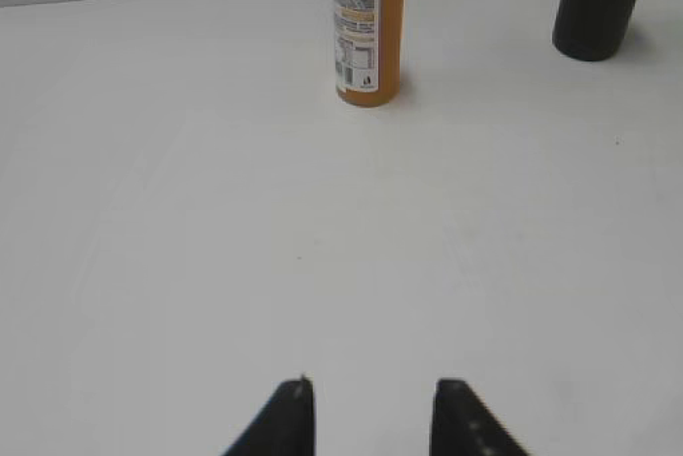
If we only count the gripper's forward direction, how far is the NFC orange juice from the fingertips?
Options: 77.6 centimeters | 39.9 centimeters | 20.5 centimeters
39.9 centimeters
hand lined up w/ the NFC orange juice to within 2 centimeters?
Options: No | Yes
No
